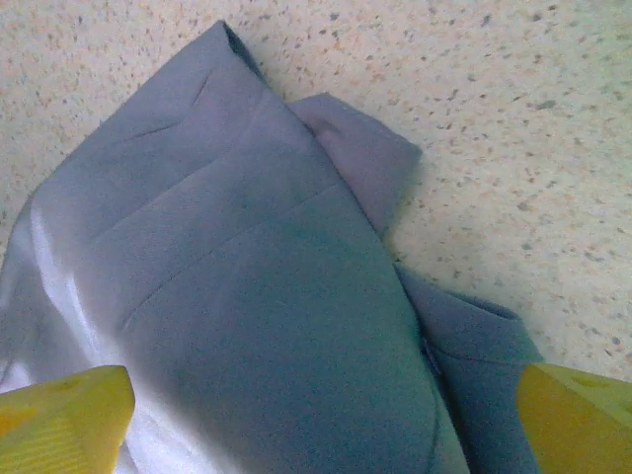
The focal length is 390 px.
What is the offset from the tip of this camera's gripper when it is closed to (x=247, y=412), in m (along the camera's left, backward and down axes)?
(0.020, -0.010, 0.011)

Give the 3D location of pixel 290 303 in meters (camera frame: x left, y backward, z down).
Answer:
(0.008, -0.122, 0.020)

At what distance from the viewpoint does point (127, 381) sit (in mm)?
93

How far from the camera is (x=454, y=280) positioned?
0.18 m

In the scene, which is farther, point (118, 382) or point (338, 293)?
point (338, 293)

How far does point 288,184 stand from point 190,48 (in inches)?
3.68

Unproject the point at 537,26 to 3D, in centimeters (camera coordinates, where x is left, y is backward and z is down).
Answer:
(-9.5, -16.5, -9.3)

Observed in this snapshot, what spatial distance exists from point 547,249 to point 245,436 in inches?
5.58

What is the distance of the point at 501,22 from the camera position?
169 mm

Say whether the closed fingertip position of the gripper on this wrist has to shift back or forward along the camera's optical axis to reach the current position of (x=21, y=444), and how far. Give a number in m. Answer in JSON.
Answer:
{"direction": "back", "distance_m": 0.031}

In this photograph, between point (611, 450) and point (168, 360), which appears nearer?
point (611, 450)

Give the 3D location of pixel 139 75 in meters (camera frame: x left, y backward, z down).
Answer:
(0.106, -0.229, -0.099)

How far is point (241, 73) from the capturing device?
174 millimetres

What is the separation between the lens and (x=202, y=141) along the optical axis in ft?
0.56

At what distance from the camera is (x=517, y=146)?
0.549 feet

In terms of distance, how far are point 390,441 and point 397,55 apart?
0.16 metres

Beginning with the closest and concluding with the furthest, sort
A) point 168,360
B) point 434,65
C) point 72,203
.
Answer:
point 168,360 → point 72,203 → point 434,65

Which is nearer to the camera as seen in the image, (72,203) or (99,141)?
(72,203)

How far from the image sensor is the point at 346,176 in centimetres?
16.4

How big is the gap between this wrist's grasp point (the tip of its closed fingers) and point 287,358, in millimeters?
21

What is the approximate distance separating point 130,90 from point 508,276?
23.2cm

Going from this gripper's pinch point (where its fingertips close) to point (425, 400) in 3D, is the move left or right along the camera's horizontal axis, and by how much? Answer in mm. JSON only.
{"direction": "right", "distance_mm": 30}

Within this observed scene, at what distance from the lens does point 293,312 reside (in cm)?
12.0

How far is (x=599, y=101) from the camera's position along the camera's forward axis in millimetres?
158

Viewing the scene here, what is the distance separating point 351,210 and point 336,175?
1.8 centimetres

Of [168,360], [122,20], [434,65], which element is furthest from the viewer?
[122,20]
